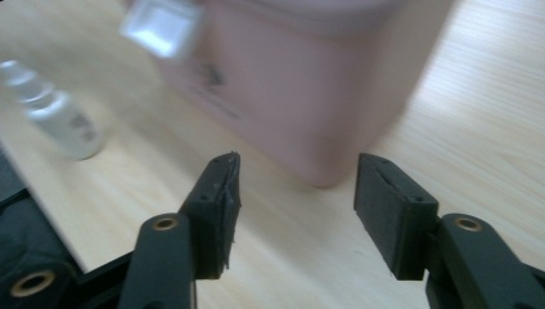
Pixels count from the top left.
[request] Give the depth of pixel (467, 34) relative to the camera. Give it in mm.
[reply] Roughly 307 millimetres.
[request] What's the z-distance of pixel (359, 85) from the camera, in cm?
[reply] Roughly 12.8 centimetres.
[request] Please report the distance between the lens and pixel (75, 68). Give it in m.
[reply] Roughly 0.309 metres.
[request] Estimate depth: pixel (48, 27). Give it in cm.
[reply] Roughly 36.6 centimetres.
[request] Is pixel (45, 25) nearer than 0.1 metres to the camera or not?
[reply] No.
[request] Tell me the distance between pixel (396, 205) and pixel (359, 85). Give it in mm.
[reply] Roughly 70 millimetres.
